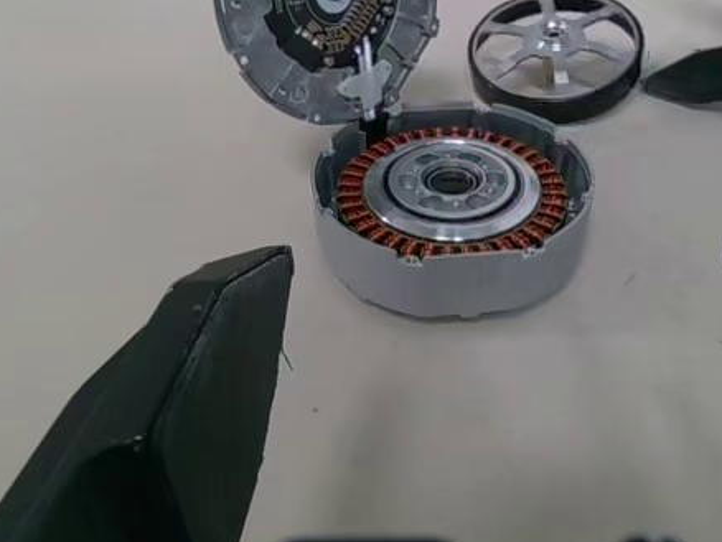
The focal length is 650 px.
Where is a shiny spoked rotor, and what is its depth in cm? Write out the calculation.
Pixel: (556, 55)
Endpoints: (468, 56), (642, 56)
Apparent size = 642 - 468 = 174 px
Real size ≈ 7.4 cm
Distance = focal length * real size / apparent size = 650 * 7.4 / 174 = 27.6 cm
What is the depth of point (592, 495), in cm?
14.3
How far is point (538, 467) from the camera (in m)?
0.15
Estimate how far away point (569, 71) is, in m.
0.28
